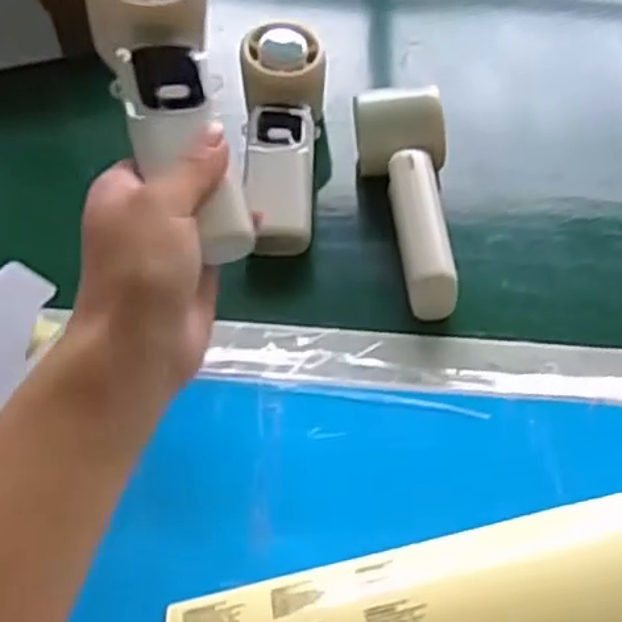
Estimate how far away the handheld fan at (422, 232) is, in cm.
46.4
